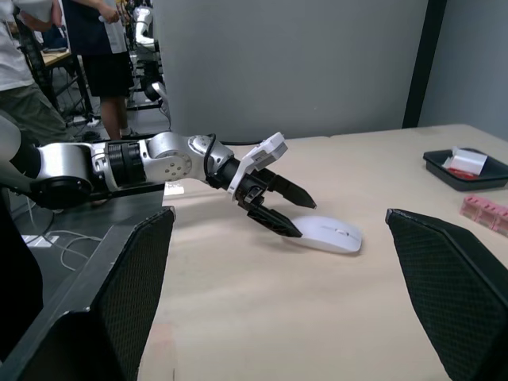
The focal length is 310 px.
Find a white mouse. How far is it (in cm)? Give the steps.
Position in the image: (323, 233)
Endpoints: (297, 228), (361, 241)
Apparent span = sqrt((361 - 297)^2 + (241 - 228)^2) = 65 px
Real span: about 8.6 cm
Distance = focal length * real span / apparent span = 310 * 8.6 / 65 = 41.0 cm
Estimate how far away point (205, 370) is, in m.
0.274
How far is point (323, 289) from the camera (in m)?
0.357
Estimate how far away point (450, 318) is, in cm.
7.1
